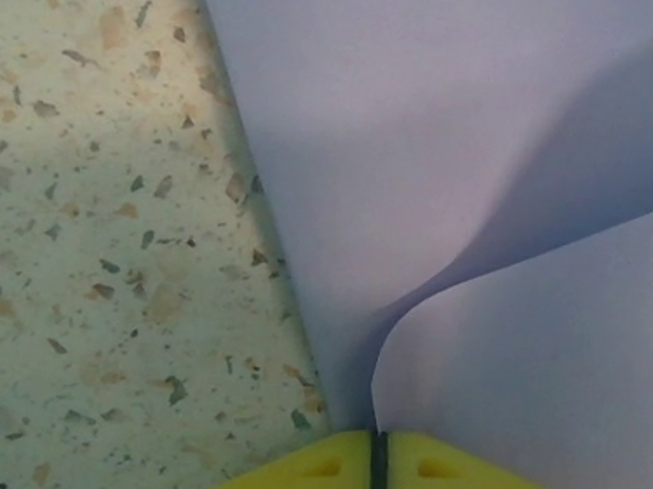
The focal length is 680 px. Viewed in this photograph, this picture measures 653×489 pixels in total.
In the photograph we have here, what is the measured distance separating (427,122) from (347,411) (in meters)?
0.041

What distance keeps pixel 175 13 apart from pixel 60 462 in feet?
0.196

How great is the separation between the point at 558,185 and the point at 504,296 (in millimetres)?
18

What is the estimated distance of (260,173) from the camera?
9.0cm

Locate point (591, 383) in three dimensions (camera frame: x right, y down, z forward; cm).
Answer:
(3.8, 2.0, 9.5)

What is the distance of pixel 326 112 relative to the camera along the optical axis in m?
0.090

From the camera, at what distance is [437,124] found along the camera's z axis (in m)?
0.093

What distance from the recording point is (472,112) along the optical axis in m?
0.093

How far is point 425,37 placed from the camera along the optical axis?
0.301 ft

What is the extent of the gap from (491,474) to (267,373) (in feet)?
0.107

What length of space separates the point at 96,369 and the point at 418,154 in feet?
0.167

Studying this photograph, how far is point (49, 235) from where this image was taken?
0.087m

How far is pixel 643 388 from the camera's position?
96mm

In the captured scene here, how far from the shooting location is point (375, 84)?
91mm

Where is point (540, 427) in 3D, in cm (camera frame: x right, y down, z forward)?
(3.0, 2.6, 9.5)

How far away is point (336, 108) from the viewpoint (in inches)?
3.57

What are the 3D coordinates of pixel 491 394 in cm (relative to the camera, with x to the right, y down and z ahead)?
(2.3, 2.1, 9.3)

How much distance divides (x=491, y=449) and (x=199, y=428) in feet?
0.132
